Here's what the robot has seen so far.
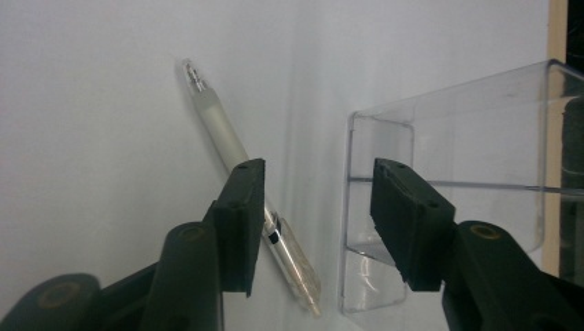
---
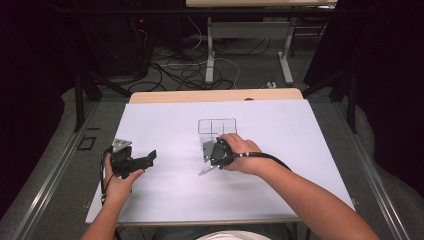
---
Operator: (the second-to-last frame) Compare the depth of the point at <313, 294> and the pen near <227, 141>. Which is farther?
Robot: the point at <313, 294>
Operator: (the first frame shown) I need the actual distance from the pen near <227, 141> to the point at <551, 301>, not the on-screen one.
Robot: 12.4 cm
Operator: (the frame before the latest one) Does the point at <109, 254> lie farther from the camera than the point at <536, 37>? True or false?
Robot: false
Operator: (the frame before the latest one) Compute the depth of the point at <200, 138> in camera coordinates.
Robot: 14.6 cm
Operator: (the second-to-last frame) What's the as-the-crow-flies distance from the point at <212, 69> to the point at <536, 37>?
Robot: 34.4 cm
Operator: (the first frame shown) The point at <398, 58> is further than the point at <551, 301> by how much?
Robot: 16.6 cm
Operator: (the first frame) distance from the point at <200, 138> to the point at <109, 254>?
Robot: 6.4 cm
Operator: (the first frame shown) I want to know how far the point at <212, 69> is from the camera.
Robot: 14.9 cm
